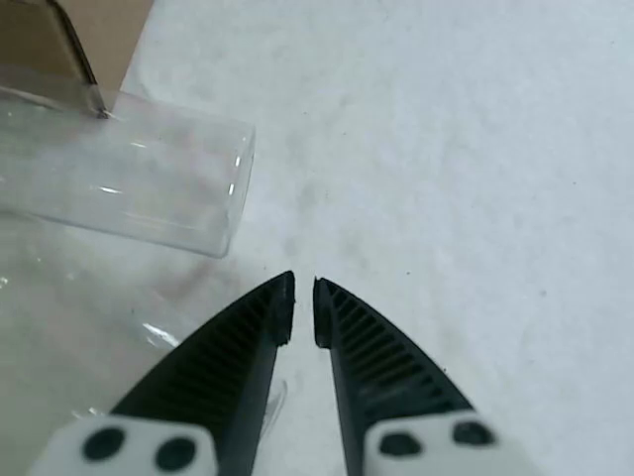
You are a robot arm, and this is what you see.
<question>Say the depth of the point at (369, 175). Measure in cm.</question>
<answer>Estimated at 20.8 cm.</answer>
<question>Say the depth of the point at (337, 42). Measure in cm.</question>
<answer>Estimated at 22.3 cm.</answer>
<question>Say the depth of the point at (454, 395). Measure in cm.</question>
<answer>Estimated at 8.9 cm.</answer>
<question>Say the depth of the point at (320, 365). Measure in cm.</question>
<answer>Estimated at 17.2 cm.</answer>
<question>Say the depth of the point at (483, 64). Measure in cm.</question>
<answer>Estimated at 24.5 cm.</answer>
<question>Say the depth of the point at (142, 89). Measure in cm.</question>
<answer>Estimated at 19.1 cm.</answer>
